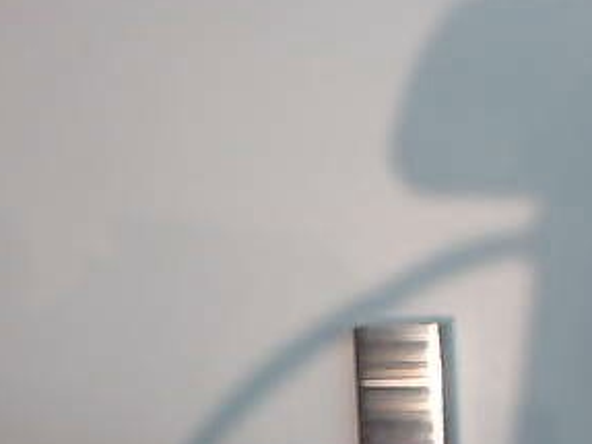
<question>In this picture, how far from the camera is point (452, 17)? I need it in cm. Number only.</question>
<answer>13.6</answer>
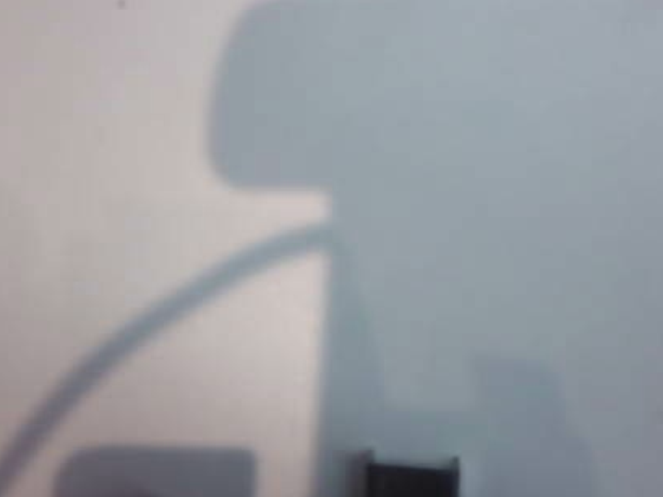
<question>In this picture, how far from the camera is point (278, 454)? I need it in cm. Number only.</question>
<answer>10.9</answer>
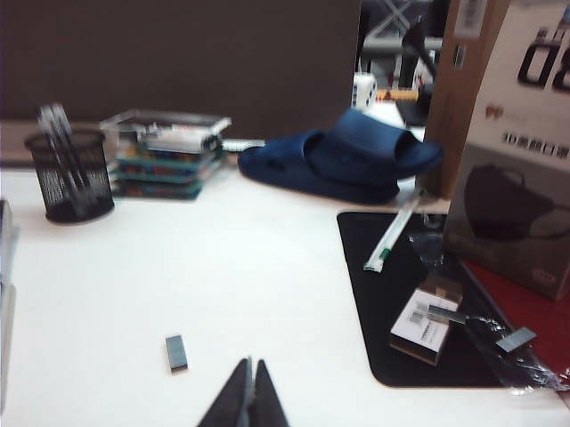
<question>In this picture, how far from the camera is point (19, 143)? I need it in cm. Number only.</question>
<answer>73.9</answer>
